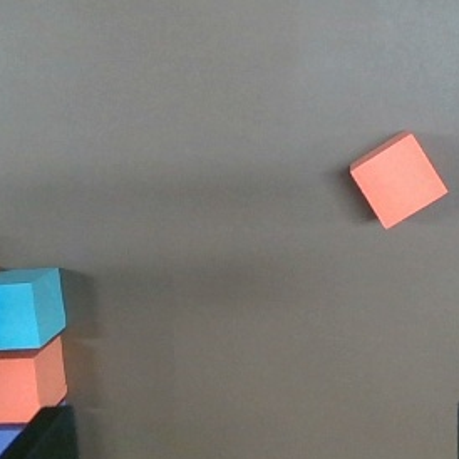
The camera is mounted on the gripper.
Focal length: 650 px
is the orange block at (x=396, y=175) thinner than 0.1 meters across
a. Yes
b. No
a

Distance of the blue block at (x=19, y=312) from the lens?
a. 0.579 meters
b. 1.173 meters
a

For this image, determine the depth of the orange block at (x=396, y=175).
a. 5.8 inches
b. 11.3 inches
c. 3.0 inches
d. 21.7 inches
d

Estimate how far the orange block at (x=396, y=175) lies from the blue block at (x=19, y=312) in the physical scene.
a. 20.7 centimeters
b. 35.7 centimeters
b

